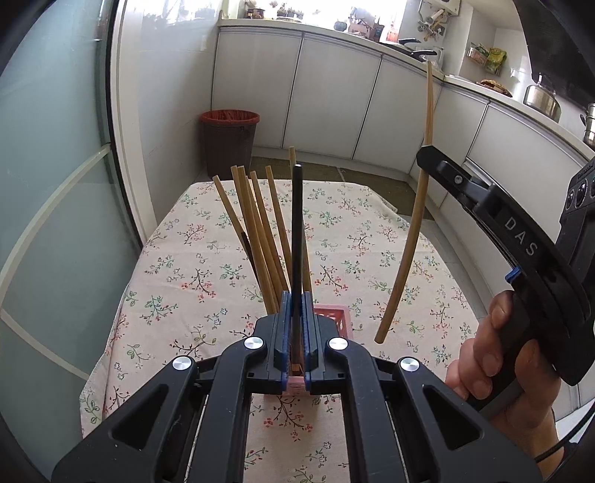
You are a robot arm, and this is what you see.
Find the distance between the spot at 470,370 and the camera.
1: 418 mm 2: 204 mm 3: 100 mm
3
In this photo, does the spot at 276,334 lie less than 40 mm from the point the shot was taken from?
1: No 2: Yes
1
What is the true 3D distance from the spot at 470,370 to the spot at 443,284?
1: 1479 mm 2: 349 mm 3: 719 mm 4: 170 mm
2
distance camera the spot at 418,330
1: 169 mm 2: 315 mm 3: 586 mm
2
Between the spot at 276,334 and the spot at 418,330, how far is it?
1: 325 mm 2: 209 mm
1
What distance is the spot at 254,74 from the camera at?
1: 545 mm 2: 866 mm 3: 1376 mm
2
